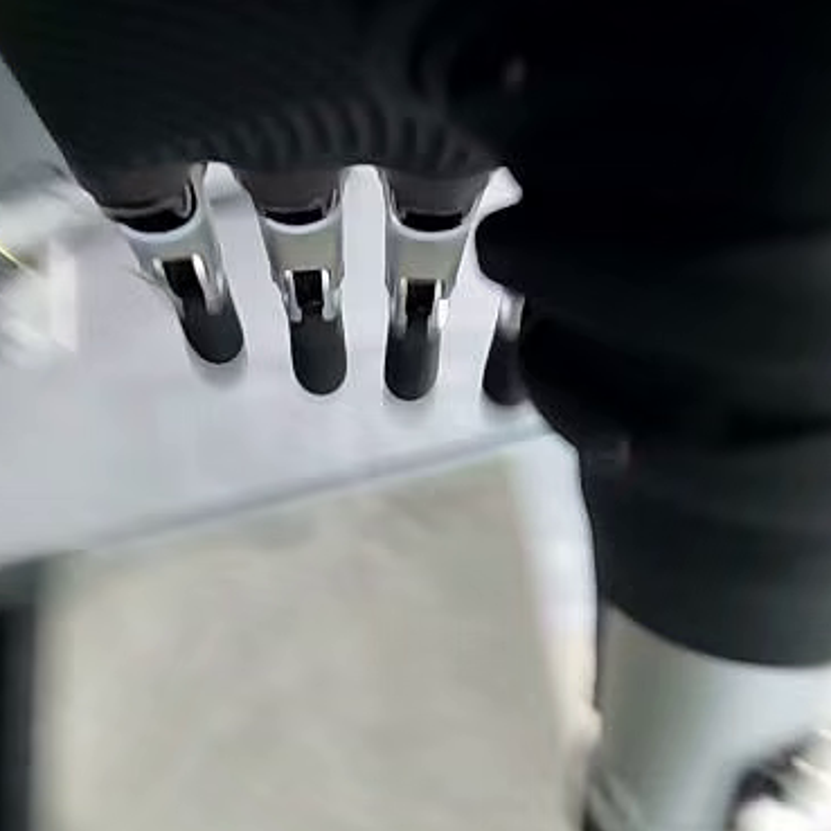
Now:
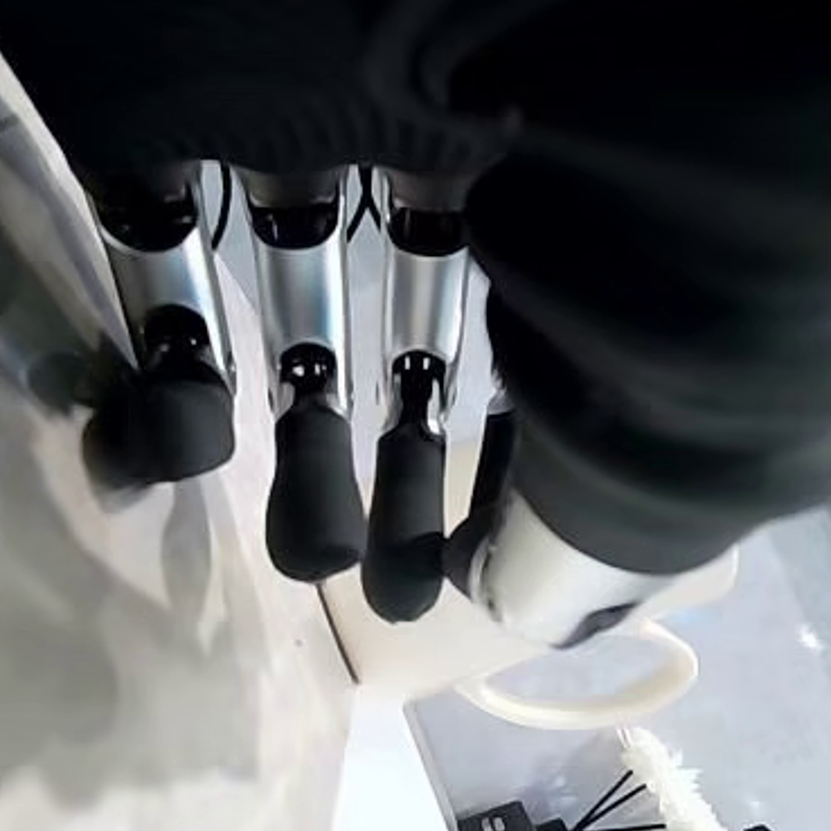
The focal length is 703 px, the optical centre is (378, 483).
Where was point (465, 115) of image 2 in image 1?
on the gripper
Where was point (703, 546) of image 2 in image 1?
on the gripper
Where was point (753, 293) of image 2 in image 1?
on the gripper
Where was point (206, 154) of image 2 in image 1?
on the gripper
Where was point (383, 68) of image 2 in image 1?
on the gripper
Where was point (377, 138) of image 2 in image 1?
on the gripper
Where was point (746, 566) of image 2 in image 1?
out of view
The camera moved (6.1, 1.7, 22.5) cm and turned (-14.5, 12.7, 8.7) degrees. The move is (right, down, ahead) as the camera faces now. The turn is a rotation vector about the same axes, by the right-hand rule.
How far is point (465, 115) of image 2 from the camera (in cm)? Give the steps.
Same point in image 1: it moves with the camera, so can't triangulate
Depth by eye ≈ 5.7 cm
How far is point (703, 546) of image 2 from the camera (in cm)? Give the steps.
Same point in image 1: it moves with the camera, so can't triangulate
Depth by eye ≈ 7.2 cm
